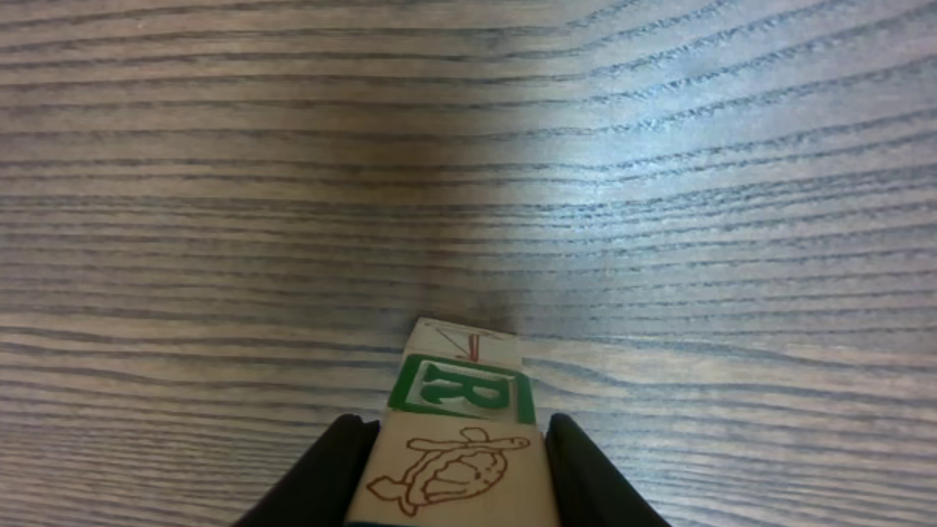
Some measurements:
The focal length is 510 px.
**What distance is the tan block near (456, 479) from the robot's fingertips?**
0.019 metres

